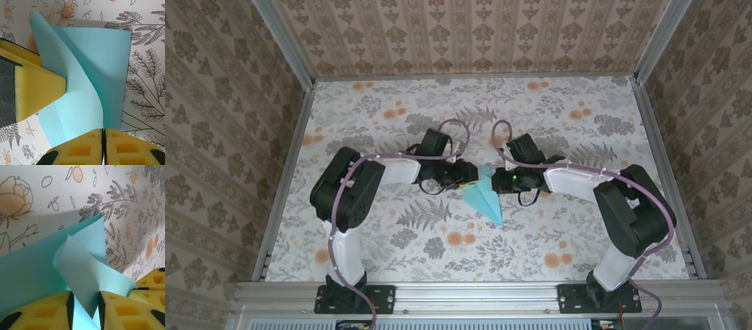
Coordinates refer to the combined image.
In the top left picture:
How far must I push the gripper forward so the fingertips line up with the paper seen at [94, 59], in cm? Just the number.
4
